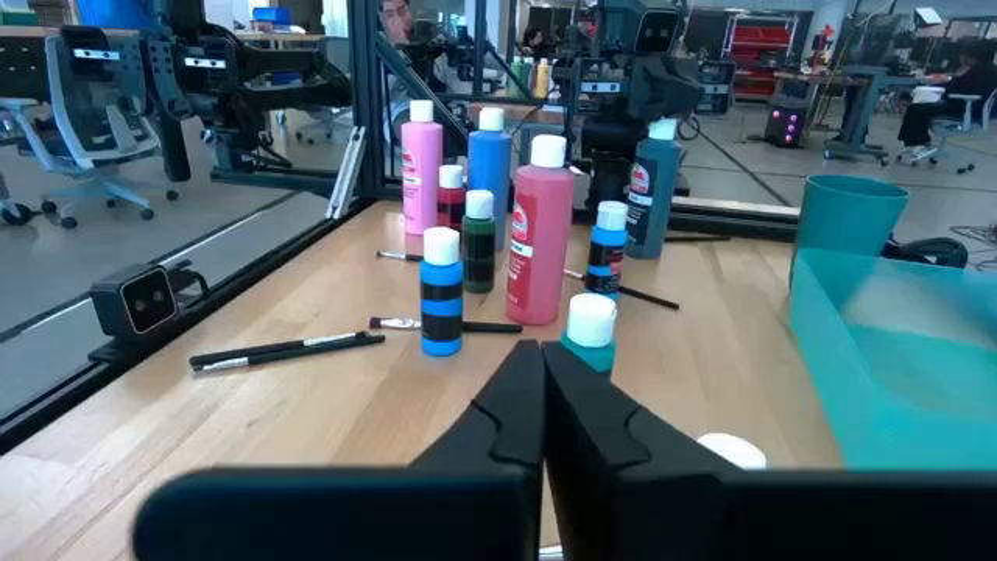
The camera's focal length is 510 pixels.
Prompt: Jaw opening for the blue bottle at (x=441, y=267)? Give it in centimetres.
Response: The blue bottle at (x=441, y=267): about 3.1 centimetres.

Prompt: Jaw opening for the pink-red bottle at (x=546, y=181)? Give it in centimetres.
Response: The pink-red bottle at (x=546, y=181): about 4.9 centimetres.

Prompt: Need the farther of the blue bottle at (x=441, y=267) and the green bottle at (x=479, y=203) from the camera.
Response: The farther one is the green bottle.

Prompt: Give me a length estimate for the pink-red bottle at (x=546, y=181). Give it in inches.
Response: It comes to about 6.3 inches.

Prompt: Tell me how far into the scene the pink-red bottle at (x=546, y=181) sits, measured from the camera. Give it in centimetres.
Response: 40.0 centimetres from the camera.

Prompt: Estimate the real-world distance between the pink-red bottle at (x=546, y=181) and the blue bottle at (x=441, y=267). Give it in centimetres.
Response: About 10.7 centimetres, straight-line.

